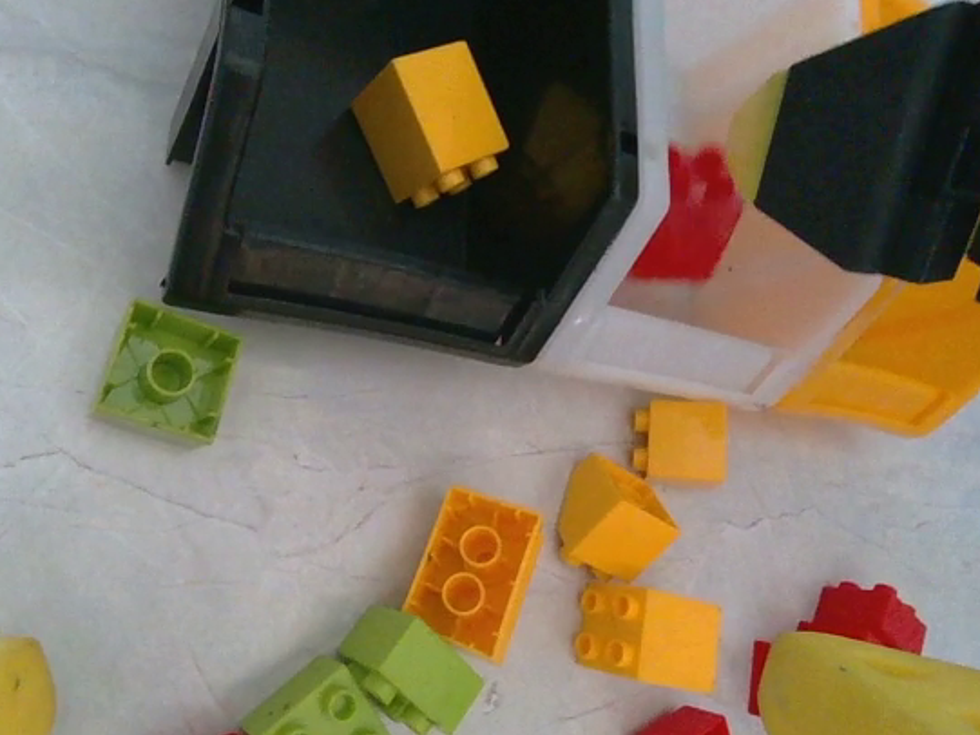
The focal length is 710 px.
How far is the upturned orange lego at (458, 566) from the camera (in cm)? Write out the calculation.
Physical size ≈ 3.4 cm
Edge pixels: (423, 554), (525, 590)
Apparent size = sqrt((525 - 423)^2 + (590 - 554)^2) = 108 px
Distance from the camera = focal length * physical size / apparent size = 710 * 3.4 / 108 = 22.4 cm
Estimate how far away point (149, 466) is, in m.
0.206
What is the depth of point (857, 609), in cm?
32.0
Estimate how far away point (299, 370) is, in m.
0.232
